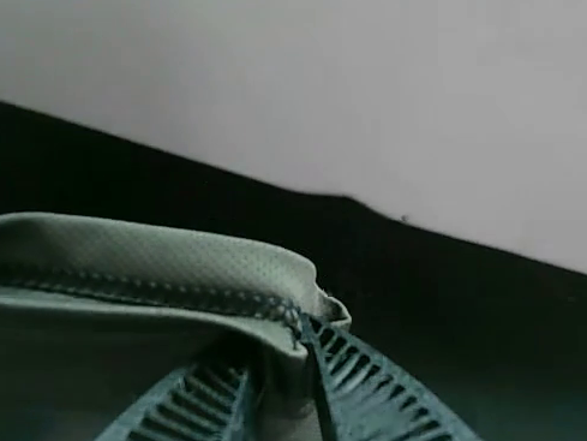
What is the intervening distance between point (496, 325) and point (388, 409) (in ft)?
1.09

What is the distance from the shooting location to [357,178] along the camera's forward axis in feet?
1.43

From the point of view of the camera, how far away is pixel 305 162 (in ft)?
1.41

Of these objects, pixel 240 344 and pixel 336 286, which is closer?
pixel 240 344

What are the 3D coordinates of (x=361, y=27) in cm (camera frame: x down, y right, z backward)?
(-13.9, 4.9, -39.6)

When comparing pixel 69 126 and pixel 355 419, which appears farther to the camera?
pixel 69 126

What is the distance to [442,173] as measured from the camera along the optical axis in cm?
43.7

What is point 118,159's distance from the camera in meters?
0.40

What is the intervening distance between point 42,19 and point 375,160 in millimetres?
259

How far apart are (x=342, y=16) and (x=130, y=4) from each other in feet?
0.49

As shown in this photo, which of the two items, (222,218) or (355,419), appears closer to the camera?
(355,419)

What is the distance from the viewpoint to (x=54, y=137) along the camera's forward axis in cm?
39.8

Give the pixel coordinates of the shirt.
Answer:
(119, 275)

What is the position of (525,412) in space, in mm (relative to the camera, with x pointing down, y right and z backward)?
(130, 157, -361)

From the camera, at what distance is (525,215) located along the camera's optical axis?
0.45 metres

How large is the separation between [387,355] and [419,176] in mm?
152

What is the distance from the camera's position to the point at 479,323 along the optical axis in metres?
0.39

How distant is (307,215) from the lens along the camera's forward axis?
1.353ft
